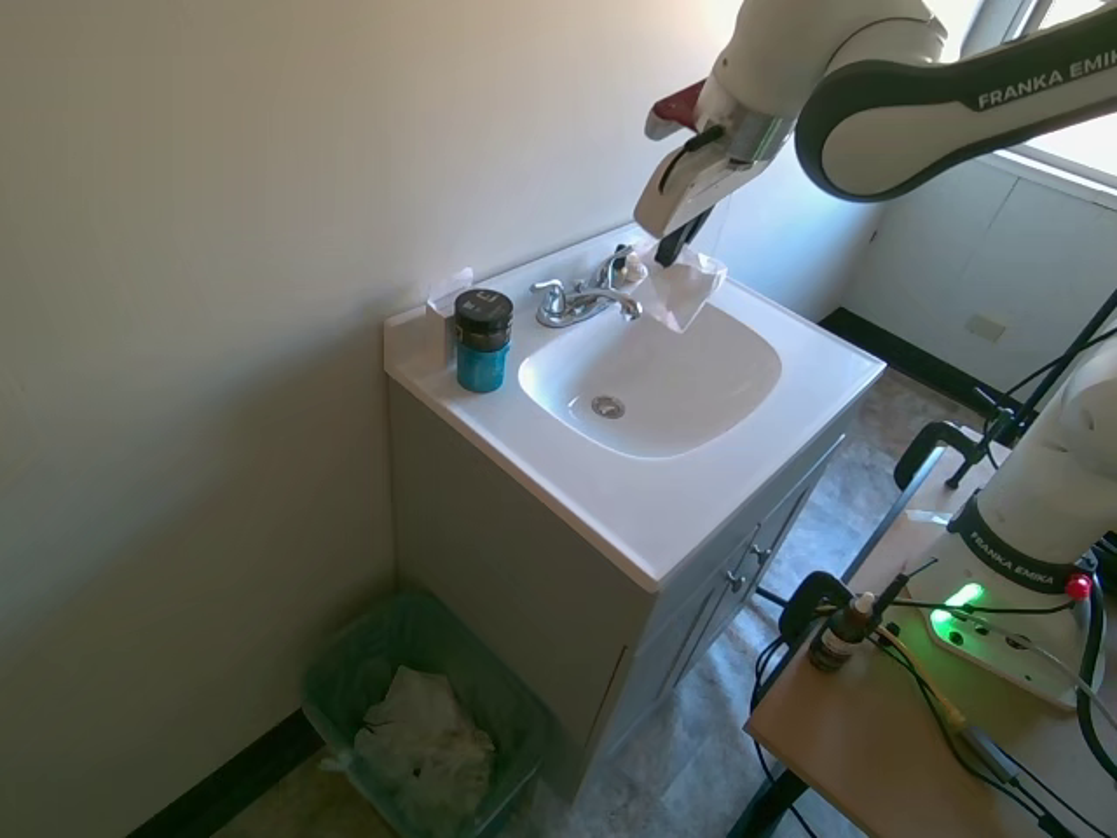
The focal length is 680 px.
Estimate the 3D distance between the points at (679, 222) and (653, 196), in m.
0.051
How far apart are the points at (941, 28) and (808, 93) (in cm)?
9.9
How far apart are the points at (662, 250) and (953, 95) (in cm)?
33.9
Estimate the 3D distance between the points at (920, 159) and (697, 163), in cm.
18.3
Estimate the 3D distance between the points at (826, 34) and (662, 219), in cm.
18.4
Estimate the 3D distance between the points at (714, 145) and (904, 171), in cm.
17.4
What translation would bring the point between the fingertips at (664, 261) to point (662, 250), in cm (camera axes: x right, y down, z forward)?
-0.5, -0.7, -2.1
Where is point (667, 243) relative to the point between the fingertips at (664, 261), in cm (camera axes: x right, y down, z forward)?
-0.2, -1.1, -3.5
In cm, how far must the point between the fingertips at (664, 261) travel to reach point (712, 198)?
11.4
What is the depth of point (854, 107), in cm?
46.4
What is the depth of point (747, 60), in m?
0.543
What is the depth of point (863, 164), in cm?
48.0
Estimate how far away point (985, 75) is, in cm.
43.3
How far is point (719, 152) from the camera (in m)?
0.603
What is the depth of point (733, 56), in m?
0.554
